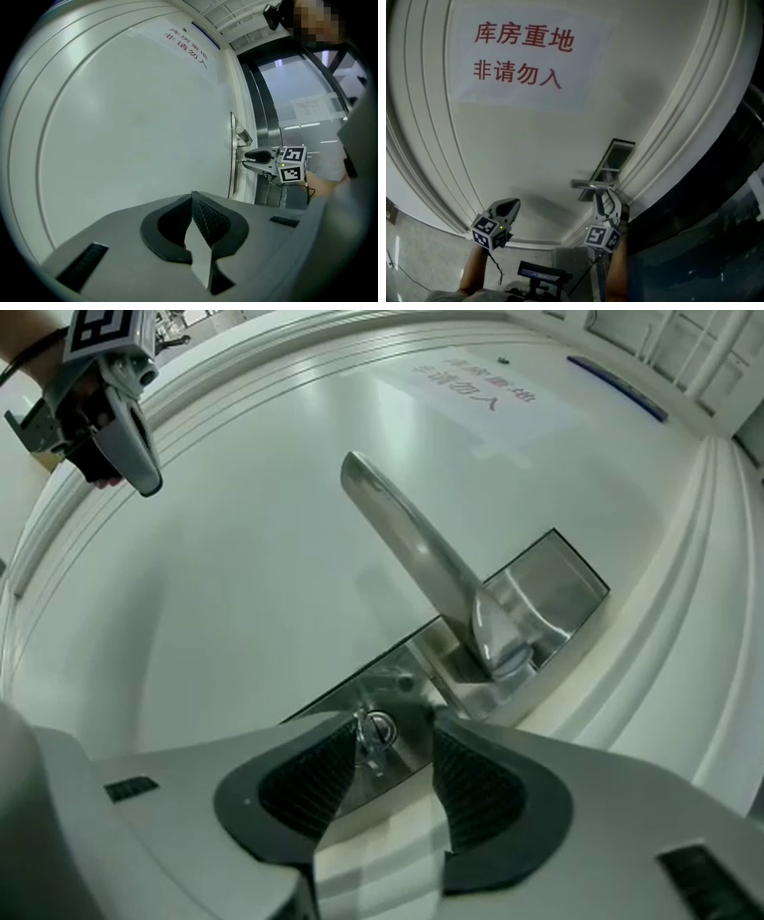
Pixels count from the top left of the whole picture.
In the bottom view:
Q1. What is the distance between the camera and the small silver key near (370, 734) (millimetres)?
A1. Somewhere near 136 mm.

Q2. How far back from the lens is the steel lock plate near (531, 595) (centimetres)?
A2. I'd say 15.3 cm.

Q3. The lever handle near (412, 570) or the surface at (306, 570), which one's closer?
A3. That's the lever handle near (412, 570).

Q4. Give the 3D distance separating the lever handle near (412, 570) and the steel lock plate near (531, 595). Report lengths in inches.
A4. Straight line: 4.2 in.

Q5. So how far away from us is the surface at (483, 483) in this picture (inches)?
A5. About 7.5 in.

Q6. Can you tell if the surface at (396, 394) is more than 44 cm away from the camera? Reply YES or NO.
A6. NO

